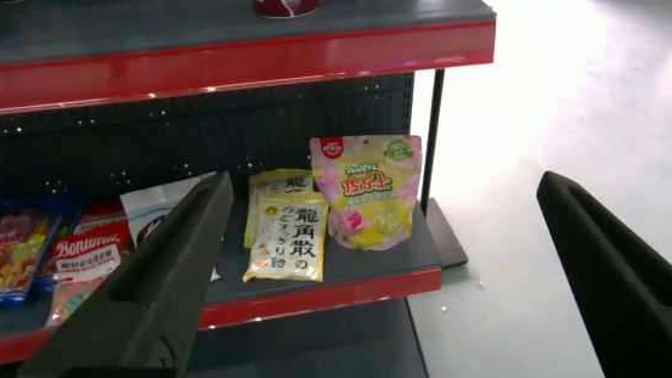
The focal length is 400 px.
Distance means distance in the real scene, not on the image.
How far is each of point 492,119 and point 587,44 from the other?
98.5cm

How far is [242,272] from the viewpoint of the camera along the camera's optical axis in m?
0.684

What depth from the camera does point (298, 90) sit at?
29.82 inches

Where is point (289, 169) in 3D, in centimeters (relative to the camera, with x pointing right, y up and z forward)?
(-9.6, 4.0, 86.5)

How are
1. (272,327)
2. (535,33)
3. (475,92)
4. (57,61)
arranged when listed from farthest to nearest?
(535,33) > (475,92) > (272,327) > (57,61)

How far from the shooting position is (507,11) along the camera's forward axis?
2.612 m

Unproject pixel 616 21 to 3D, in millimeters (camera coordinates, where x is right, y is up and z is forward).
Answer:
(1765, 1054, 2479)

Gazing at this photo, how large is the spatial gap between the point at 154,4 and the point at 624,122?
2.063 metres

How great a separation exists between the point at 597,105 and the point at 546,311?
1.229 m

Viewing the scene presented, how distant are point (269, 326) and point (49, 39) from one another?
32.90 inches

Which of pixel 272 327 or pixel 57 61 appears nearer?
pixel 57 61

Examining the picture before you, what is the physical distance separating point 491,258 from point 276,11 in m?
1.198

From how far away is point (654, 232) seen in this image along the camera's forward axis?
1.396m

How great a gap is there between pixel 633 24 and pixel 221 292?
2.956 meters

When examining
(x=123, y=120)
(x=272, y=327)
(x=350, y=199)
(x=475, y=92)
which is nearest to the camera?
(x=350, y=199)

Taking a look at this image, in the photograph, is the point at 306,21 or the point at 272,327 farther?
the point at 272,327

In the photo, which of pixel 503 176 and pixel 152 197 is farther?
pixel 503 176

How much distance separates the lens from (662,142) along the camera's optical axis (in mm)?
1726

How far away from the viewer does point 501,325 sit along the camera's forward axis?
3.859ft

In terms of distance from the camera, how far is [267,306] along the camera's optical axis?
66.5 centimetres

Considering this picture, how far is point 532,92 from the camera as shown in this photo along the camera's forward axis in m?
1.996

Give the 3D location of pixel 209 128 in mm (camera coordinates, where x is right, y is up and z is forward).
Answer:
(-238, 114, 780)

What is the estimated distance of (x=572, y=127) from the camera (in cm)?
181.5
